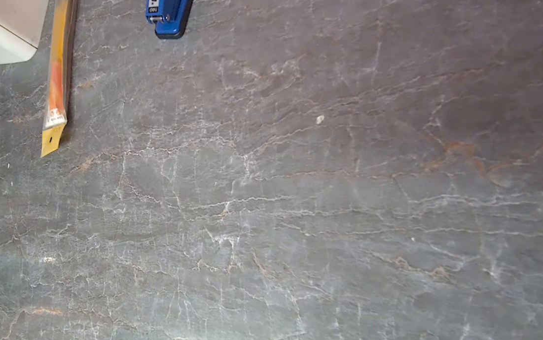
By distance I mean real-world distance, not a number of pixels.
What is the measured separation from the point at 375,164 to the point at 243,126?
11.7 cm

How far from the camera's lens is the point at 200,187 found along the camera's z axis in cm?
32.3

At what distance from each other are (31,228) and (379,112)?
0.414 m

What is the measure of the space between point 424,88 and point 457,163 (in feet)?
0.187

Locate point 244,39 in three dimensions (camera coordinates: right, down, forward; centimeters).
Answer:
(-3.0, -11.7, 34.4)

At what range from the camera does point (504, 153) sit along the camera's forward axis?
0.265 meters

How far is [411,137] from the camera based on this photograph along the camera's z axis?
28.3 centimetres

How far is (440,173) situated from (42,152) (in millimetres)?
429

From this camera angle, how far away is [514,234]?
10.03 inches

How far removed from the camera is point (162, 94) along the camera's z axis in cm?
35.9

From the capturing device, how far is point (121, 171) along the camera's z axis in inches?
13.89

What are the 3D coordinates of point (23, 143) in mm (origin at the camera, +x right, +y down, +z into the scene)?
(-349, -39, 411)

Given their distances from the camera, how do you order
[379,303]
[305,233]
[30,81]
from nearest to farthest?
[379,303] → [305,233] → [30,81]

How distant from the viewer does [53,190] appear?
37.7cm

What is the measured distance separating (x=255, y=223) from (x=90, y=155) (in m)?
0.224

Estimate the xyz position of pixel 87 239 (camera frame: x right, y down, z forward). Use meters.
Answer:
(-0.213, 0.074, 0.346)

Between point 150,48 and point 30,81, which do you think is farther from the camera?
point 30,81

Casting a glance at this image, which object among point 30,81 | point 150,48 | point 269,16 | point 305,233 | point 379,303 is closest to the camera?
point 379,303

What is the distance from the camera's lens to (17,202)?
1.286ft

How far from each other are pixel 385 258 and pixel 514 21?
0.171 meters

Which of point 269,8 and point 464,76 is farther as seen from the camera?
point 269,8

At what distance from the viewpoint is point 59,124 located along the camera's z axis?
1.251 feet

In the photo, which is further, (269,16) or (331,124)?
(269,16)
